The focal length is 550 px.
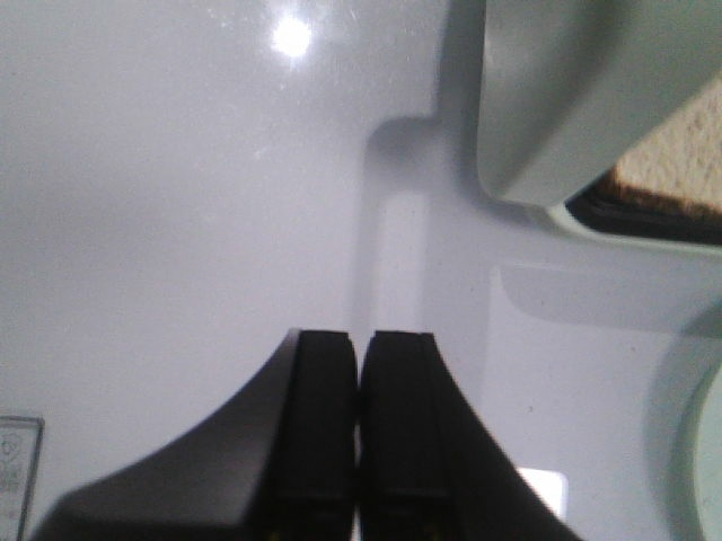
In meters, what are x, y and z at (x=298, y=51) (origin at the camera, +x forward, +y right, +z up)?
(0.342, -0.039, 0.120)

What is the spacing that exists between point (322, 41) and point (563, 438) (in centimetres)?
27.9

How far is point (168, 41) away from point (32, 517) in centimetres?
27.4

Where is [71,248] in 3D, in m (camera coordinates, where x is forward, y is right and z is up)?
(0.309, -0.161, -0.002)

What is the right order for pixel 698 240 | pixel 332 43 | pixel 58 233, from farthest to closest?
1. pixel 332 43
2. pixel 58 233
3. pixel 698 240

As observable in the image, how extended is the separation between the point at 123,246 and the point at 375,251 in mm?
143

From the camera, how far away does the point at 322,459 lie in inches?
3.03

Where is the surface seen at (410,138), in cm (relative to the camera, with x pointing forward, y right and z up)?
(34.2, 3.0, 6.6)

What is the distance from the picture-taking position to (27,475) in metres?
0.29

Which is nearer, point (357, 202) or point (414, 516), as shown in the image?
point (414, 516)

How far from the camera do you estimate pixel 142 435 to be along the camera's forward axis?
299 millimetres

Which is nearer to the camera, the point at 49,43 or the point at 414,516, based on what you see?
the point at 414,516

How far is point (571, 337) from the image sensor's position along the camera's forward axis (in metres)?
0.33

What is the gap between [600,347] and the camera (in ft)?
1.10

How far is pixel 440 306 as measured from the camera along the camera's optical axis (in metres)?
0.33

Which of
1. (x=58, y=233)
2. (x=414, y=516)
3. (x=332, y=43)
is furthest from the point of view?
(x=332, y=43)

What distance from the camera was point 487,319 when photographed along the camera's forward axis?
0.33 m

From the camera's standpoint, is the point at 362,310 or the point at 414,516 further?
the point at 362,310

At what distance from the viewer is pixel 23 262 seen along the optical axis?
30.4 cm

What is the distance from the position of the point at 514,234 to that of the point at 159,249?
0.689 ft

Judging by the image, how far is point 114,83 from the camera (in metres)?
0.33

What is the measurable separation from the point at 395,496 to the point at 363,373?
0.04 m

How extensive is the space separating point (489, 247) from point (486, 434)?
26.1cm
